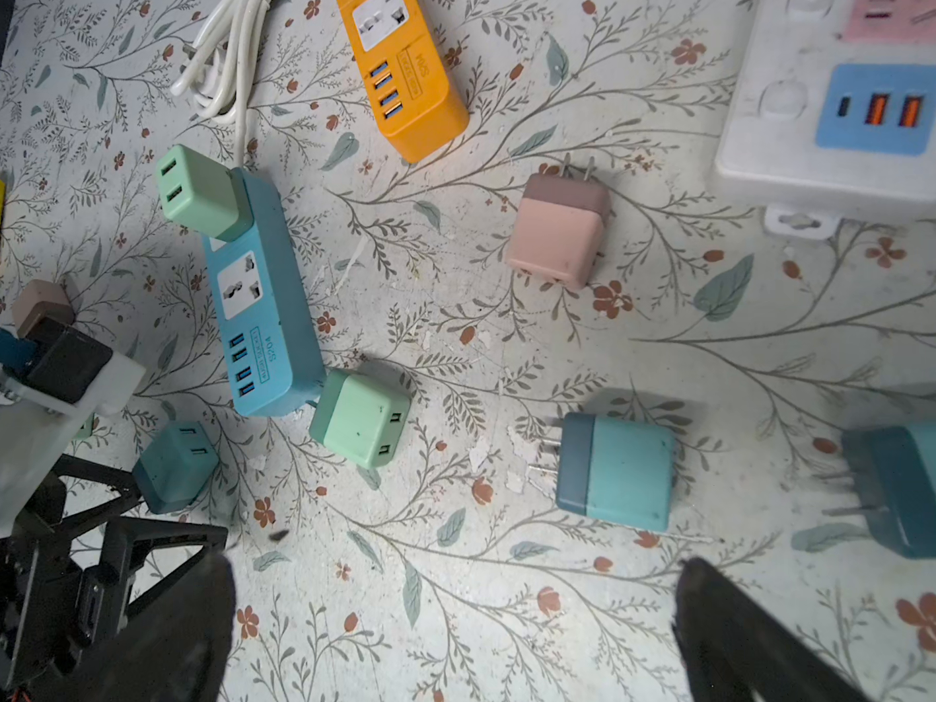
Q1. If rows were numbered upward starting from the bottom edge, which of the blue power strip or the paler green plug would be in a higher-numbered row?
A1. the blue power strip

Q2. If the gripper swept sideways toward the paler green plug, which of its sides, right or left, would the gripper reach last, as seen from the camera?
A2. left

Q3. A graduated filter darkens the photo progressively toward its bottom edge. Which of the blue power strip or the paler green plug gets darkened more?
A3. the paler green plug

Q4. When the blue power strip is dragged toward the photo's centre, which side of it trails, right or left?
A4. left

